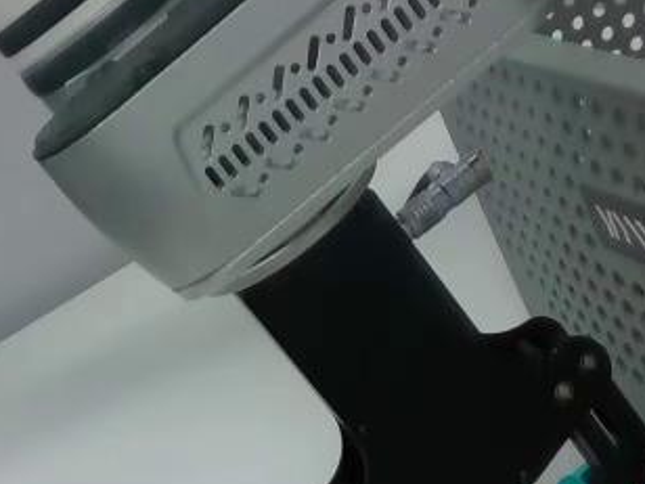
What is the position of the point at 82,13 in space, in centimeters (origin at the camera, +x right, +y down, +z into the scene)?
(-4.7, -4.5, 25.1)

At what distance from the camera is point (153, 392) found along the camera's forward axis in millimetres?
602

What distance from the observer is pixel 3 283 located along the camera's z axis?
74.7 cm

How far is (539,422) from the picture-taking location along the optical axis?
1.048 feet

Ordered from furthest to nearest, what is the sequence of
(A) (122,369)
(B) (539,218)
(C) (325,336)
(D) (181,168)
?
(A) (122,369) → (B) (539,218) → (C) (325,336) → (D) (181,168)

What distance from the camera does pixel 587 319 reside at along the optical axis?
422 millimetres

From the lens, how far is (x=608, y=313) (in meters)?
0.401

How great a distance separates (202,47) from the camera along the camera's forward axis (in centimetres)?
23.9

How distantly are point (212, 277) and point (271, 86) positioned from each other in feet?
0.137

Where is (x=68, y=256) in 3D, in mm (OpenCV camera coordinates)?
(-153, 8, 757)

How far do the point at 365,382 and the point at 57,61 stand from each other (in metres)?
0.105

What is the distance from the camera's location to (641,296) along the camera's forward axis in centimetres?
37.1

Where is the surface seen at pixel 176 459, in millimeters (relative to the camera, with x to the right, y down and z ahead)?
(-63, 94, 541)

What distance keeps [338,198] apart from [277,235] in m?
0.015

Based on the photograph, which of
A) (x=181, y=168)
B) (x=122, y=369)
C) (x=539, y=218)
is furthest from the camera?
(x=122, y=369)

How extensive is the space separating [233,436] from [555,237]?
0.626ft

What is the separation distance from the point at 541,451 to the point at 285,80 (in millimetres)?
129

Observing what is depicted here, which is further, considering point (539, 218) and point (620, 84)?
point (539, 218)

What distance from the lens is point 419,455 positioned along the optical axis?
0.311 metres

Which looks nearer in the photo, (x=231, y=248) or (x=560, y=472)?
(x=231, y=248)

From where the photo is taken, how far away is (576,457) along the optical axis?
439 millimetres

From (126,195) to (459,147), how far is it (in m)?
0.224

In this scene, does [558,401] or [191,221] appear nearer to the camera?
[191,221]
